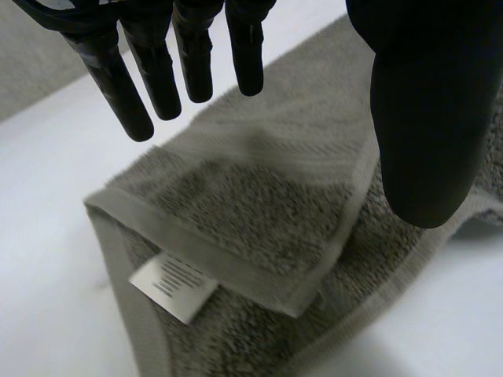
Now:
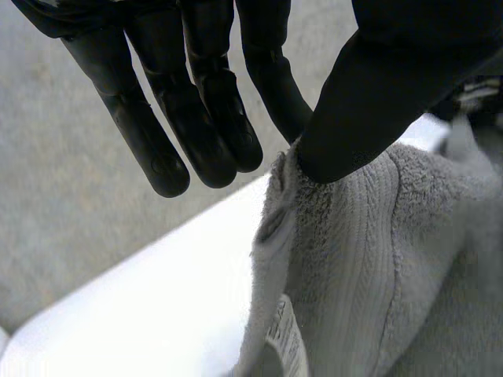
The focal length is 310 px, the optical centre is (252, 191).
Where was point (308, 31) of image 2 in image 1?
out of view
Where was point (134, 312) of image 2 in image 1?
[63, 131]
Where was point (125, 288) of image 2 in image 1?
[55, 114]
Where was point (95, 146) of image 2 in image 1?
out of view
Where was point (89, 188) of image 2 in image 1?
out of view
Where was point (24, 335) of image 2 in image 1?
out of view
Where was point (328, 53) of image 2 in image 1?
out of view
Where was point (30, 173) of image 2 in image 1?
out of view
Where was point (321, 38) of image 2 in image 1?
out of view
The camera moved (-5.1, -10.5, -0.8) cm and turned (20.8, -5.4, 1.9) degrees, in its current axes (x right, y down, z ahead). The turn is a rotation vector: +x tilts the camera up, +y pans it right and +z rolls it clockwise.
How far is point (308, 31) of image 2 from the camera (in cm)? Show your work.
Match in image 1: out of view, so can't triangulate
Estimated depth ≈ 78.6 cm
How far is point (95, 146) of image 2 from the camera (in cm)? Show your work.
Match in image 1: out of view, so can't triangulate
Estimated depth ≈ 62.3 cm
